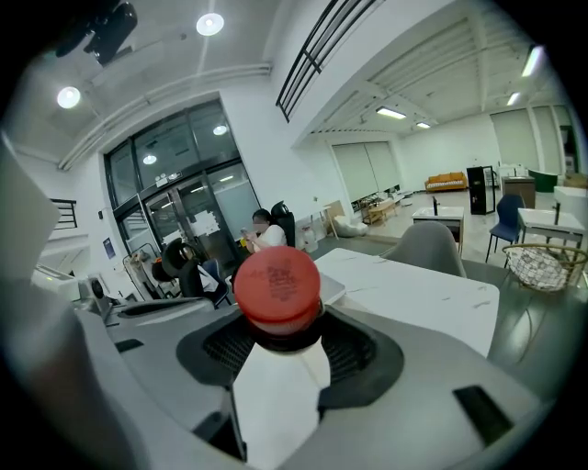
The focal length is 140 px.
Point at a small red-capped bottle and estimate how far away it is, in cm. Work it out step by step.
Location: (277, 287)
Edges: (233, 290), (320, 290)
Size in pixels = 320 - 233 = 87 px
Real size ≈ 4.6 cm
Depth = focal length * real size / size in pixels = 140 * 4.6 / 87 = 7.4 cm
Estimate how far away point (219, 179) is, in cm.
275.5
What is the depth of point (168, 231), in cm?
247.0
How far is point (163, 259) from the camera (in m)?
0.466
